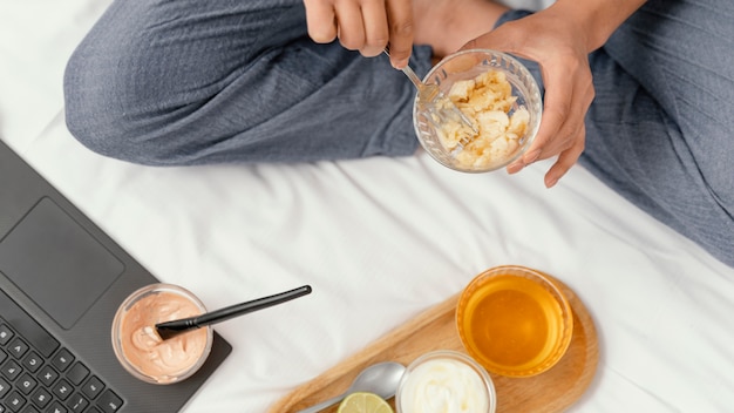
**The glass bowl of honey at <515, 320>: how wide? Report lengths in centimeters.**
The real-world width of the glass bowl of honey at <515, 320> is close to 10.5 cm.

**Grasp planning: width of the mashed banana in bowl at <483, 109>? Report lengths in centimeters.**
To grasp the mashed banana in bowl at <483, 109>, the gripper must open about 9.9 cm.

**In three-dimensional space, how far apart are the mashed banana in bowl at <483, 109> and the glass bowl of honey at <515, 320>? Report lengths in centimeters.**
Going straight from the mashed banana in bowl at <483, 109> to the glass bowl of honey at <515, 320> covers 22.1 cm.

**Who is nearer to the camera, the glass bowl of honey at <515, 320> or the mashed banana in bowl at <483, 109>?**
Between the glass bowl of honey at <515, 320> and the mashed banana in bowl at <483, 109>, the lens is nearest to the mashed banana in bowl.

